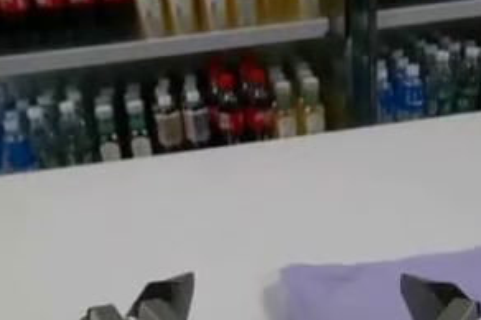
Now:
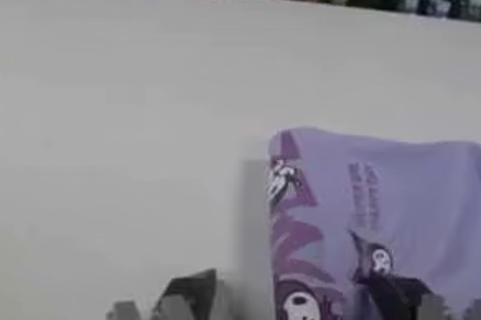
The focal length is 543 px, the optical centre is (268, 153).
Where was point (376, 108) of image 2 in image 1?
[449, 259]
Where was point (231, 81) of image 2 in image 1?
[282, 270]
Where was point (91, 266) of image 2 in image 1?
out of view
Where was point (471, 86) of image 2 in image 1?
out of view
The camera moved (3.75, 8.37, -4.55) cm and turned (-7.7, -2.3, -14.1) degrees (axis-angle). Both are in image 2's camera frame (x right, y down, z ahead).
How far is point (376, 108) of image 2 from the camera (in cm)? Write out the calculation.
In image 1: (449, 259)
Lens distortion: small
With the camera's turn undone = (449, 259) rotated by (7.7, 2.3, 14.1) degrees = (447, 229)
Parallax in y = 229 - 108 = 121 px
Pixels from centre = 229 - 153 = 76 px
Depth = (focal length * move down - pixels from centre * move ahead) / parallax = (543 * 8.37 - 76 * (-4.55)) / 121 = (4544.91 - (-345.8)) / 121 = 4890.71 / 121 = 40.4 cm
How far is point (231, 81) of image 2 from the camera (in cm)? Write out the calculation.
In image 1: (282, 270)
Lens distortion: small
With the camera's turn undone = (282, 270) rotated by (7.7, 2.3, 14.1) degrees = (284, 199)
Parallax in y = 199 - 81 = 118 px
Pixels from centre = 199 - 153 = 46 px
Depth = (focal length * move down - pixels from centre * move ahead) / parallax = (543 * 8.37 - 46 * (-4.55)) / 118 = (4544.91 - (-209.3)) / 118 = 4754.21 / 118 = 40.3 cm
